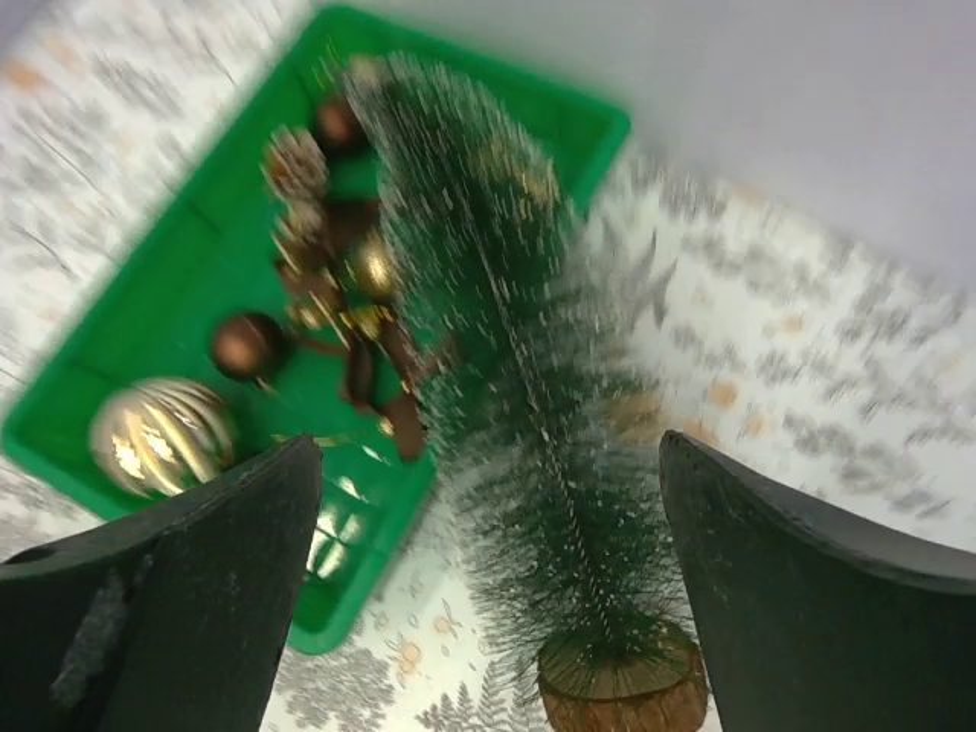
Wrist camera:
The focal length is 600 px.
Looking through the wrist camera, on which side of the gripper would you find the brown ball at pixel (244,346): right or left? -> left
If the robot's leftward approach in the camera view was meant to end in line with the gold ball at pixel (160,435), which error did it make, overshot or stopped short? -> stopped short
